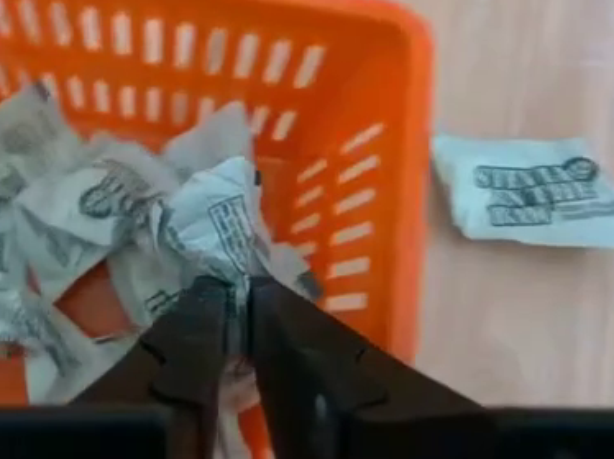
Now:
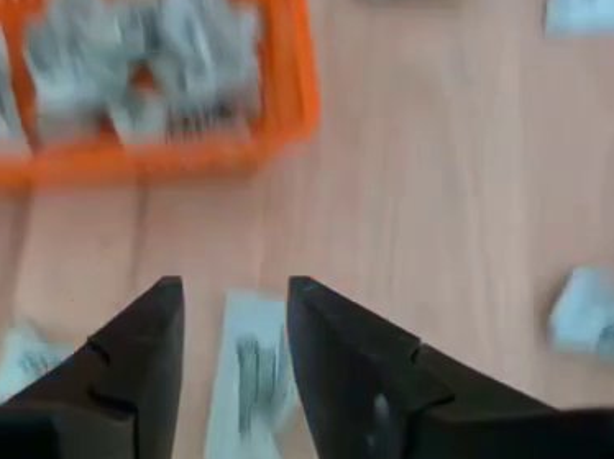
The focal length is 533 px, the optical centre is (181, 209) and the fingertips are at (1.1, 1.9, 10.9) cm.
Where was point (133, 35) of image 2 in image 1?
[101, 225]
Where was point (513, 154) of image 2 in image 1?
out of view
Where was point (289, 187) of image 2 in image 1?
out of view
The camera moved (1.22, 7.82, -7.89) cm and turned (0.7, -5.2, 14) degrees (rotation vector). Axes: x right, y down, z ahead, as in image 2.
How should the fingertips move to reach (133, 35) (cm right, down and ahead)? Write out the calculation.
In image 1: (101, 225)
Lens distortion: small
Corrected for the turn = (101, 225) rotated by (-0.7, 5.2, -14) degrees = (156, 244)
Parallax in y = 244 - 35 = 209 px
Pixels from centre = 244 - 209 = 35 px
Depth = (focal length · move down - pixels from centre · move ahead) / parallax = (533 · 7.82 - 35 · (-7.89)) / 209 = (4168.06 - (-276.15)) / 209 = 4444.21 / 209 = 21.3 cm
Right of the camera = (x - centre x) · depth / focal length = (133 - 181) · 21.3 / 533 = -1.9 cm
Down from the camera = (y - centre y) · depth / focal length = (35 - 209) · 21.3 / 533 = -7.0 cm
From the fingertips = (right, down, depth) - fingertips = (-1.9, -7.0, 21.3) - (1.1, 1.9, 10.9) = (-3.0, -8.9, 10.4) cm
Would the fingertips close on that exact spot? no
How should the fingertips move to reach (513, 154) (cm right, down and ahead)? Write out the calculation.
In image 1: out of view, so can't triangulate
Estimated depth ≈ 19.6 cm
Right of the camera = (x - centre x) · depth / focal length = (513 - 181) · 19.6 / 533 = 12.2 cm
Down from the camera = (y - centre y) · depth / focal length = (154 - 209) · 19.6 / 533 = -2.0 cm
From the fingertips = (right, down, depth) - fingertips = (12.2, -2.0, 19.6) - (1.1, 1.9, 10.9) = (11.1, -3.9, 8.7) cm
Would the fingertips close on that exact spot? no
